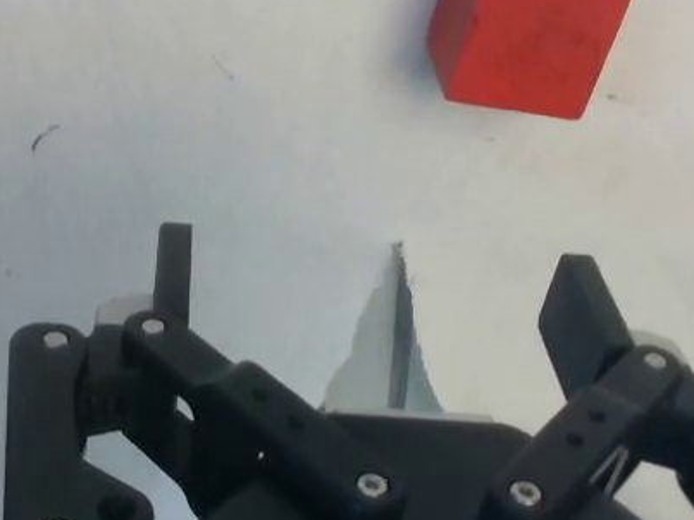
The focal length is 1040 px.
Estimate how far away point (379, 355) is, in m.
0.496
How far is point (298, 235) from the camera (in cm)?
45.2
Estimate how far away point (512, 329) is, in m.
0.487
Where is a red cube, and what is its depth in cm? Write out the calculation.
Pixel: (534, 35)
Opposite edges: (427, 49), (610, 49)
Size in the image = 610 − 427 = 183 px
True size ≈ 6.5 cm
Distance from the camera = focal length × true size / size in the image = 1040 × 6.5 / 183 = 36.9 cm
